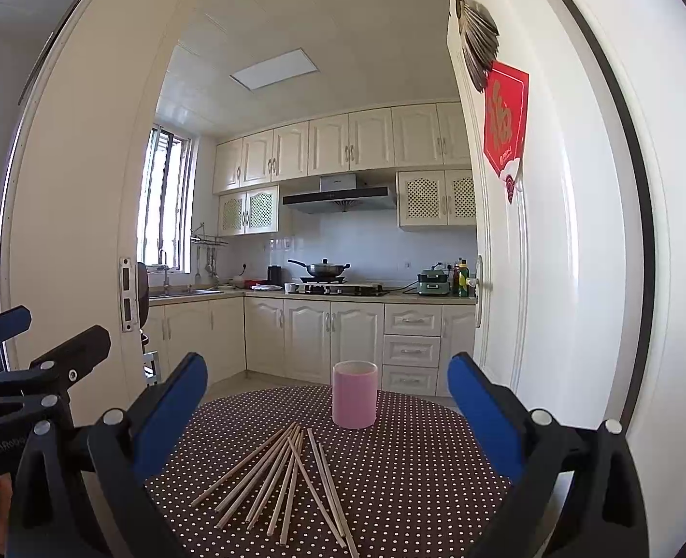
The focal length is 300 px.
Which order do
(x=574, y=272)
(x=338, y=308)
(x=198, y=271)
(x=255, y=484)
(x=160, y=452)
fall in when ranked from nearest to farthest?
(x=160, y=452)
(x=255, y=484)
(x=574, y=272)
(x=338, y=308)
(x=198, y=271)

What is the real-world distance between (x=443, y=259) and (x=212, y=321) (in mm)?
1859

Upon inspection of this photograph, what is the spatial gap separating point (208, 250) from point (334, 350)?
5.227 feet

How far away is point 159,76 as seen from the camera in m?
0.444

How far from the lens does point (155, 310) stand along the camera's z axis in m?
1.570

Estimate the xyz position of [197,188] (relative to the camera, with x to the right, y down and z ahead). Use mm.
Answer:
(-1391, -865, 2552)

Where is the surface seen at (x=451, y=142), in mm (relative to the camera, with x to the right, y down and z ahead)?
(822, -1001, 1958)

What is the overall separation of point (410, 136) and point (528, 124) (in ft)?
5.827

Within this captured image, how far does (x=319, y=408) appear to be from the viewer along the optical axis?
1.827 feet

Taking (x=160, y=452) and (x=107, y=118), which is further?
(x=107, y=118)

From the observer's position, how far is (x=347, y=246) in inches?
102.47

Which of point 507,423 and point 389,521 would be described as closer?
point 507,423

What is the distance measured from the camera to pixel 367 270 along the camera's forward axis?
100.36 inches

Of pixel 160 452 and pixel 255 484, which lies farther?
pixel 255 484

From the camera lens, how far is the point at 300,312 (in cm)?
224.1

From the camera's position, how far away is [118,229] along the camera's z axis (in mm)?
423

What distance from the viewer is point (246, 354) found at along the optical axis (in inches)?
96.11

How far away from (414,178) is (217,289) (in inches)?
76.16

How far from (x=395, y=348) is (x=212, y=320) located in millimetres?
1339

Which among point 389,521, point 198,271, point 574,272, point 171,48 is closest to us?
point 389,521

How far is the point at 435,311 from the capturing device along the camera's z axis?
1.896 meters

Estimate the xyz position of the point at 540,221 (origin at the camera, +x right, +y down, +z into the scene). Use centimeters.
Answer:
(38.6, -10.8, 48.2)

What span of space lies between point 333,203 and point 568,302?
2116 millimetres
